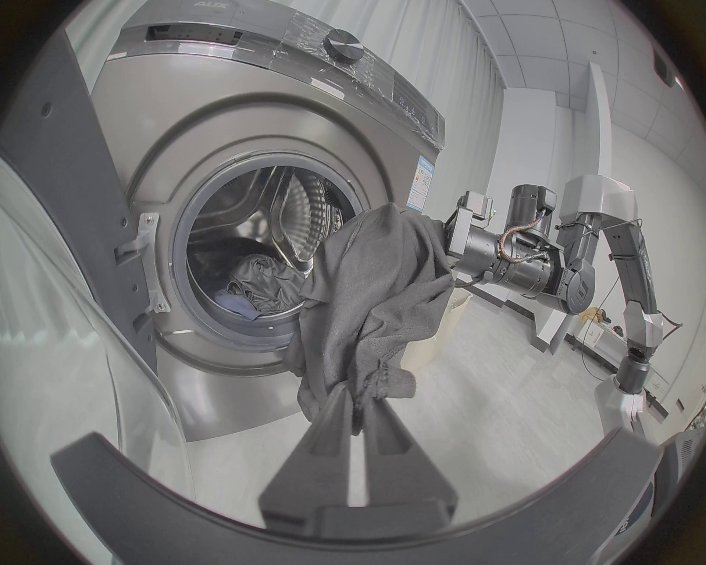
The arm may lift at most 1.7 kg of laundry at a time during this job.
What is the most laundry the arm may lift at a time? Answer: The arm may lift at most 1.7 kg of laundry at a time.
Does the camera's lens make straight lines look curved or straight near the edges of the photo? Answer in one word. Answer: Curved
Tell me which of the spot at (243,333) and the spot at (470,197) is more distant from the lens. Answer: spot at (243,333)
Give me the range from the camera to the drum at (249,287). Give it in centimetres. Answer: 40.6
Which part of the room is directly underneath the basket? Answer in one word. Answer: Floor
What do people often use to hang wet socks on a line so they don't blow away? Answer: Clothes pegs
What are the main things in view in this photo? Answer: Washing machine, clothes, robot arm, gripper, basket, curtains
